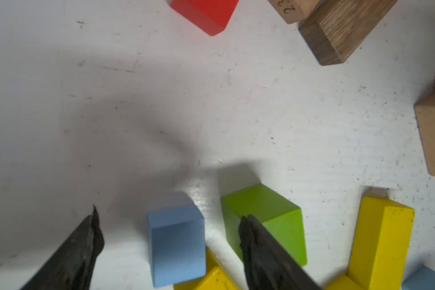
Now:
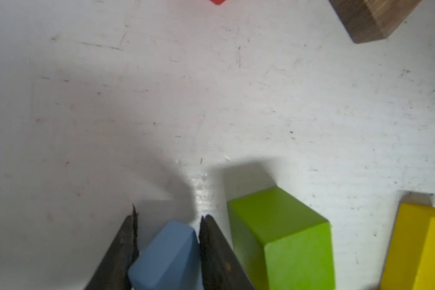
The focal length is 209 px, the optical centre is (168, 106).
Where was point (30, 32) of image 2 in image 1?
[61, 59]
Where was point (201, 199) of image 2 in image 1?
[199, 195]
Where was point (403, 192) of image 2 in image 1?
[365, 187]
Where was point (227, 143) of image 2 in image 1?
[220, 148]
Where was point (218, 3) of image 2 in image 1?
[212, 35]
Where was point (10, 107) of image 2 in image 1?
[43, 120]
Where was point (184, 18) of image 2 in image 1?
[184, 46]
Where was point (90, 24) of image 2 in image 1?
[109, 52]
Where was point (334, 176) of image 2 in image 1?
[308, 174]
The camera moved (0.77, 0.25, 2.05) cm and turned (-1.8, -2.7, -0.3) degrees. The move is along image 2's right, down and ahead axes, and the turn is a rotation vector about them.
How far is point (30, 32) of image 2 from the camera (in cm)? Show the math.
Same point in image 1: (61, 59)
Lens distortion: small, but non-square pixels can throw off triangulation
Estimated depth ≈ 8.3 cm
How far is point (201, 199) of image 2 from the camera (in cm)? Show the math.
Same point in image 1: (199, 195)
Lens distortion: small, but non-square pixels can throw off triangulation
Estimated depth ≈ 10.3 cm
